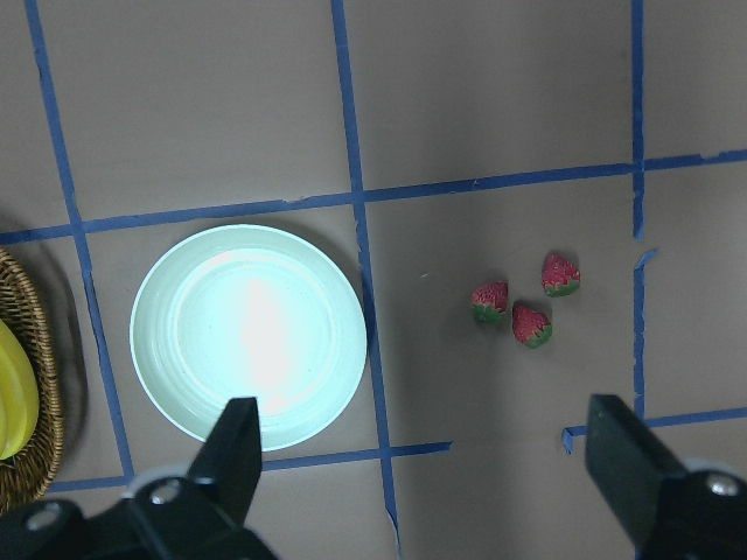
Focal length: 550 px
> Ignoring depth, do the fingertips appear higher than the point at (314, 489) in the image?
Yes
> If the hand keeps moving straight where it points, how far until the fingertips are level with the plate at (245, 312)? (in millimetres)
Around 302 mm
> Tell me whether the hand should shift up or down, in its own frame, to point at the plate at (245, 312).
Down
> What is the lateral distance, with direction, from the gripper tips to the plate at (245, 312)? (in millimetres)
136 mm left
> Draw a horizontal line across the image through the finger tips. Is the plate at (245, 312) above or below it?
Above
